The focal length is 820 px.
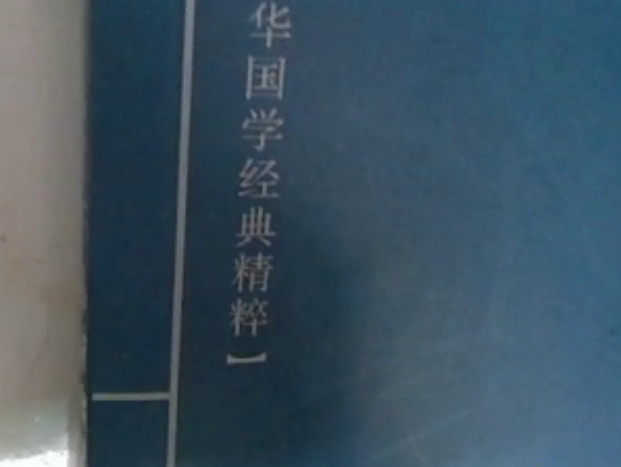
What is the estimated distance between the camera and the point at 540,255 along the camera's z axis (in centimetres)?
11.0

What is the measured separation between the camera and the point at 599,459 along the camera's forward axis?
0.123 m

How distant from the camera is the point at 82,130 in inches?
3.54

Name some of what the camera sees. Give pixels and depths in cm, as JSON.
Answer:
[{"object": "blue book", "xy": [440, 184], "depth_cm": 10.2}]

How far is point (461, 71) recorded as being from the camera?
0.099 m

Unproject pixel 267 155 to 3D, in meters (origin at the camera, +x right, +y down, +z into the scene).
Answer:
(-0.005, -0.009, 0.093)

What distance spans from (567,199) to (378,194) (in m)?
0.026

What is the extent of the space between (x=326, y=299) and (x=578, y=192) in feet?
0.114

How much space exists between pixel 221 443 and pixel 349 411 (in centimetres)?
1.7

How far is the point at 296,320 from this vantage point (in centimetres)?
10.0

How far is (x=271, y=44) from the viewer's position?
0.295ft

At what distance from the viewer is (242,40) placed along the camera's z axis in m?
0.089

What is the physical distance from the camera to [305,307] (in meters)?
0.100

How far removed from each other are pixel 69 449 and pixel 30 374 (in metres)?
0.012

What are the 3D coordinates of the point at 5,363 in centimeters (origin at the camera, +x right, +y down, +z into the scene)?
(-3.6, 1.6, 9.3)
